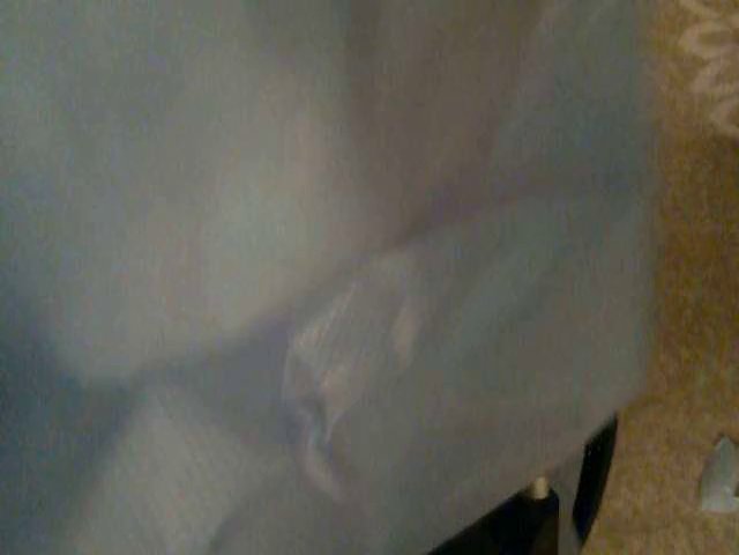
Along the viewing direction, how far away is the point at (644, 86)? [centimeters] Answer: 37.0
